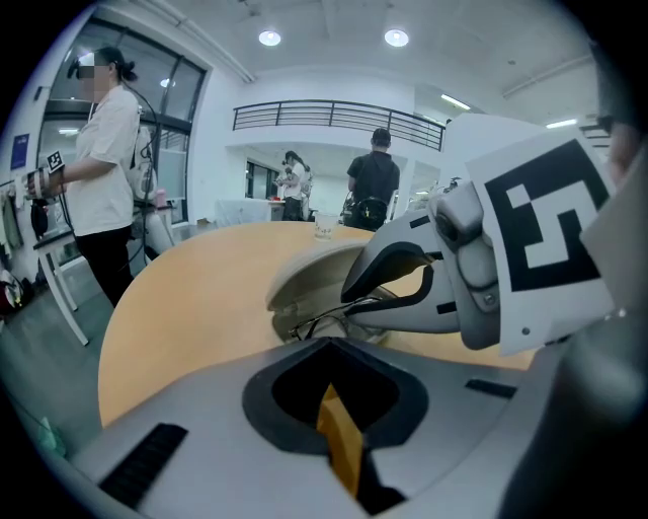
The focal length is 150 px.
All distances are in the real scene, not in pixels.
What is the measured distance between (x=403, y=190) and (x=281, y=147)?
339.1 cm

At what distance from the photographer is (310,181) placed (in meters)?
2.224

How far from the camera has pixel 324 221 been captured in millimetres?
471

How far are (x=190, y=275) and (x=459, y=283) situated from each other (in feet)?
1.141

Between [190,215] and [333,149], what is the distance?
4017mm

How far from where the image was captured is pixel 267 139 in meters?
3.192

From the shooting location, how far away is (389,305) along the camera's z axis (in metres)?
0.111

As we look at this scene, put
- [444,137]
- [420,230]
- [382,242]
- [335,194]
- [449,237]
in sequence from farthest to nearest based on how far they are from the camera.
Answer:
1. [335,194]
2. [444,137]
3. [382,242]
4. [420,230]
5. [449,237]

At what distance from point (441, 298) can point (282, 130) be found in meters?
4.602

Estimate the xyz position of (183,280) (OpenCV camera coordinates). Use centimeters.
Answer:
(-23.8, 3.4, 20.1)

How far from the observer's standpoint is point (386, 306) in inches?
4.44

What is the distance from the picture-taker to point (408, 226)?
10.9 centimetres

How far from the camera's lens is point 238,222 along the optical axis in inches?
80.59

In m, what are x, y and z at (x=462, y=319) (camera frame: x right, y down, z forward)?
(0.077, 0.034, 0.067)

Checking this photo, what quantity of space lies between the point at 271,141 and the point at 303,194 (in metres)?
2.469

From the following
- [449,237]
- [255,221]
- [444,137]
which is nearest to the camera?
[449,237]

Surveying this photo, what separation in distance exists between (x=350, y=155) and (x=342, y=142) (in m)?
0.541

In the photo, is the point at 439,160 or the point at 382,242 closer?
the point at 382,242

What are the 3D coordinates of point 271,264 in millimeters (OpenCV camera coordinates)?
(-114, 8, 310)

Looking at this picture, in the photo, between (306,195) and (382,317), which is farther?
(306,195)

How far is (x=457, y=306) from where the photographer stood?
7.1 cm

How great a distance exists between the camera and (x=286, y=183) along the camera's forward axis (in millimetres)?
2078

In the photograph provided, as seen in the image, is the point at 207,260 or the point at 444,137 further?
the point at 444,137
